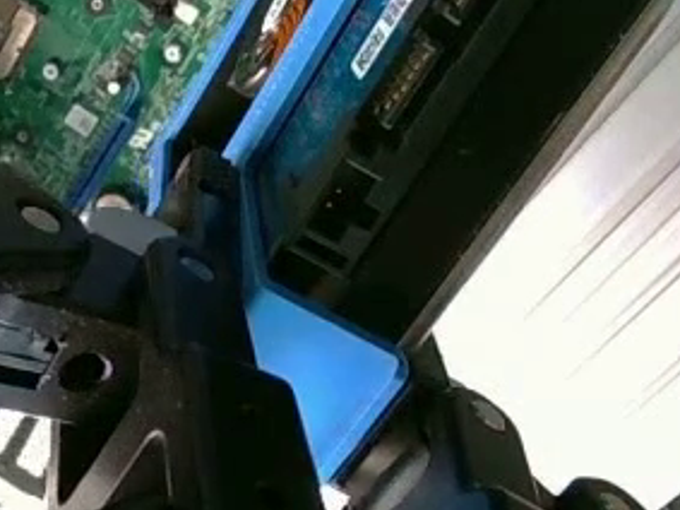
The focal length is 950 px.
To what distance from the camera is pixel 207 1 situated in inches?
16.03

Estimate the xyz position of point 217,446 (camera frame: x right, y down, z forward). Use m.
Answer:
(-0.011, 0.017, 0.083)

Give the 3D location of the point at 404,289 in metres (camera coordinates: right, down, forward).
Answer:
(0.009, 0.005, 0.140)

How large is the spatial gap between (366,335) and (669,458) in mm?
433

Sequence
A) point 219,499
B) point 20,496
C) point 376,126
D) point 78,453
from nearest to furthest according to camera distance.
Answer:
point 219,499 < point 78,453 < point 376,126 < point 20,496

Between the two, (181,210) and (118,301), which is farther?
(181,210)

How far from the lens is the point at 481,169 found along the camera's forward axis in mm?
135

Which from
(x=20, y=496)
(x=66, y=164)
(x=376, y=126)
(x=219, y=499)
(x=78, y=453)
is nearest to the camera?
(x=219, y=499)

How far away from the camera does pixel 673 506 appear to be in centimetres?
58.8

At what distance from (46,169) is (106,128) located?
0.040 m

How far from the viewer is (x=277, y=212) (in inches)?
5.74

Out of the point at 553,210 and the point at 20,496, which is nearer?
the point at 20,496

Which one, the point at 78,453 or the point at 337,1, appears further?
the point at 337,1

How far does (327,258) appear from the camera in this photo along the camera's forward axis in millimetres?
140

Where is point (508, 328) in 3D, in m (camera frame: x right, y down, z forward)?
(0.083, 0.038, 0.492)

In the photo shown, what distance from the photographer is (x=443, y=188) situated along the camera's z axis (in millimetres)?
136

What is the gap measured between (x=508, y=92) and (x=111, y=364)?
0.064 metres

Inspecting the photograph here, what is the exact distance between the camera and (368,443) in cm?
13.6

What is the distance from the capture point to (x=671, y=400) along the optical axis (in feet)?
1.661

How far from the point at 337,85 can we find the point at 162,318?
5.6 cm

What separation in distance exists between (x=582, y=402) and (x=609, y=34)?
406mm

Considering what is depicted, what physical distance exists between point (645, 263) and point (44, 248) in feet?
1.343

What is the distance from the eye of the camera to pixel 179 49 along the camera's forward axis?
1.372 ft
